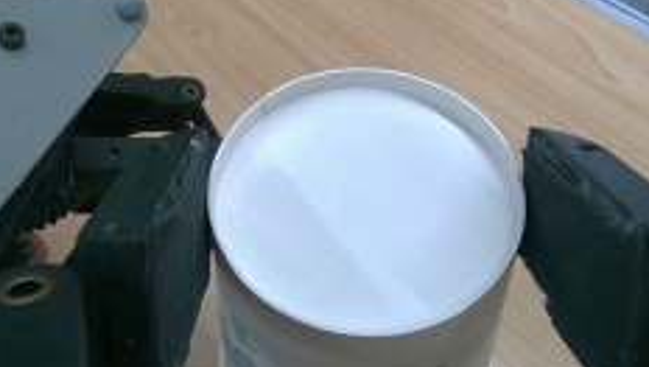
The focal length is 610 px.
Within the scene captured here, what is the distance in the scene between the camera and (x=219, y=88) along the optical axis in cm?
37.0

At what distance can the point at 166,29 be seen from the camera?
40.3cm

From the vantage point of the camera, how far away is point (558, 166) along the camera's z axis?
0.295 ft

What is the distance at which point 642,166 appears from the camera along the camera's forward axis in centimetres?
32.4

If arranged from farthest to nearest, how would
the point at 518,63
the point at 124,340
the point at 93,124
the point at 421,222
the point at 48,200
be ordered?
the point at 518,63, the point at 93,124, the point at 48,200, the point at 421,222, the point at 124,340

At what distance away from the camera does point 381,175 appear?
9.9cm

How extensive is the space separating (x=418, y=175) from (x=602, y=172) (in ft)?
0.090

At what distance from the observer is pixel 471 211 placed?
0.313ft

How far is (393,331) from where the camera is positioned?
84 millimetres

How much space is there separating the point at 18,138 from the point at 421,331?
0.071 meters

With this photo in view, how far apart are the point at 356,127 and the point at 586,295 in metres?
0.046

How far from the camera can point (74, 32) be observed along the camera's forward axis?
109mm

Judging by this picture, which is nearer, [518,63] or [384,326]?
[384,326]

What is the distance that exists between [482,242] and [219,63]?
1.036 ft

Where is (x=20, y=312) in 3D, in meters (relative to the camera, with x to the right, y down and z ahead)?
(-0.031, 0.013, 0.062)

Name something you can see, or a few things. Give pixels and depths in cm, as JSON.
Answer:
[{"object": "top cup", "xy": [356, 222], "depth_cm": 9.4}]

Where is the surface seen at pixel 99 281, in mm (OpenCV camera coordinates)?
(-26, 11, 69)

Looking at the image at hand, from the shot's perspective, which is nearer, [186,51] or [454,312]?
[454,312]
